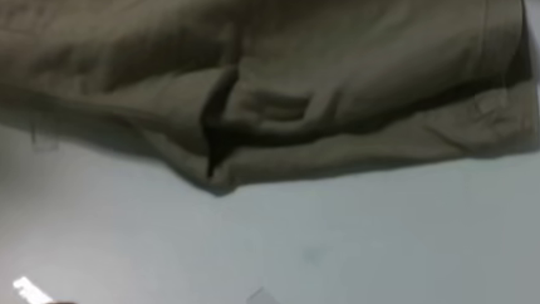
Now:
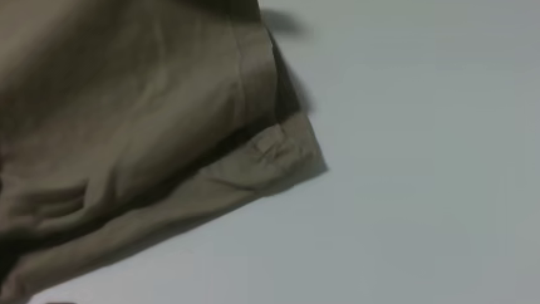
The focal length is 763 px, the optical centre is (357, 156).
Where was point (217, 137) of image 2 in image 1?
[442, 85]
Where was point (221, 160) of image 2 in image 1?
[439, 109]
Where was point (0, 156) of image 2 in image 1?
[242, 49]
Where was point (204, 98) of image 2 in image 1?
[440, 43]
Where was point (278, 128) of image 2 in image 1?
[504, 93]
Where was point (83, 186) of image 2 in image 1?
[307, 99]
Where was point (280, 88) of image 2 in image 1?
[519, 52]
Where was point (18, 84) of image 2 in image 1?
out of view
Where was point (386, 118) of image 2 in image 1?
out of view
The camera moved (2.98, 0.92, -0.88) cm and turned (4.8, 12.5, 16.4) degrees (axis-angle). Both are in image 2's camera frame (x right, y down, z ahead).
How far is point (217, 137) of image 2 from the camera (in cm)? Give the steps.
Same point in image 1: (442, 85)
Lens distortion: small
With the camera's turn undone = (442, 85) rotated by (-4.8, -12.5, -16.4) degrees = (263, 151)
Parallax in x = 263 - 217 = 46 px
Pixels from centre = 263 - 357 = -94 px
Depth = (focal length * move right - pixels from centre * move ahead) / parallax = (763 * 2.98 - (-94) * (-0.88)) / 46 = (2273.74 - 82.72) / 46 = 2191.02 / 46 = 47.6 cm
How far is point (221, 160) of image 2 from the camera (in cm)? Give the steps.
Same point in image 1: (439, 109)
Lens distortion: small
With the camera's turn undone = (439, 109) rotated by (-4.8, -12.5, -16.4) degrees = (267, 175)
Parallax in x = 267 - 221 = 46 px
Pixels from centre = 267 - 357 = -90 px
Depth = (focal length * move right - pixels from centre * move ahead) / parallax = (763 * 2.98 - (-90) * (-0.88)) / 46 = (2273.74 - 79.2) / 46 = 2194.54 / 46 = 47.7 cm
